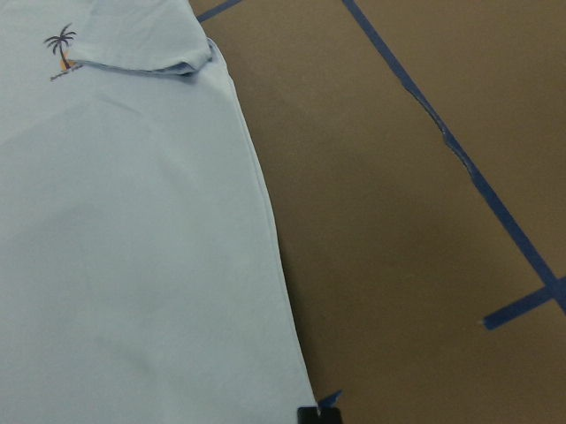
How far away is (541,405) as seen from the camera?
10.90 inches

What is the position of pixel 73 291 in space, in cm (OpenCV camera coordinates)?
(-18.7, 7.1, 36.3)

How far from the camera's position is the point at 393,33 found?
1.288 ft

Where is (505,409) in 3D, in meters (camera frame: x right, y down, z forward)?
(0.152, 0.137, 0.280)

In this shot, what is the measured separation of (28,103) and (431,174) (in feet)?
1.382

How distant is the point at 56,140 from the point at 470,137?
399 mm

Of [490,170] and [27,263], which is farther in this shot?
[27,263]

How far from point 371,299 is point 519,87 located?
0.225 meters

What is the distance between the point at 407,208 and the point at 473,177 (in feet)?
0.196

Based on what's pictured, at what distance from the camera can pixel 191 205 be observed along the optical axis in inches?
14.56

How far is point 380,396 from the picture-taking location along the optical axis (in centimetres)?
29.6

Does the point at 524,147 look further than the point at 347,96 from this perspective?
No

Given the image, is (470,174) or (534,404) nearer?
(534,404)

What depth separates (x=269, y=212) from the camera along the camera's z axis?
1.161ft

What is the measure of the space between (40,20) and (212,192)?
12.90 inches

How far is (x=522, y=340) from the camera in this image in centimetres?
29.2

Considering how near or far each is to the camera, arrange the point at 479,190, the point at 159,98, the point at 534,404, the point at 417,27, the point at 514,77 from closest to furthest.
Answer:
the point at 534,404 → the point at 479,190 → the point at 514,77 → the point at 417,27 → the point at 159,98

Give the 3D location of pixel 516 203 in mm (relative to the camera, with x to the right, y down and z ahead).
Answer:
(183, -6, 323)

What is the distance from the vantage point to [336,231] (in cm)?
34.1

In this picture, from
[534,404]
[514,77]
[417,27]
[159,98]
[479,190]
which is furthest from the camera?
[159,98]

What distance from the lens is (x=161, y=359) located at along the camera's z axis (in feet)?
1.081

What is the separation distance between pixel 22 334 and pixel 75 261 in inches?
2.98

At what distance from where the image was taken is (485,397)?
0.933ft
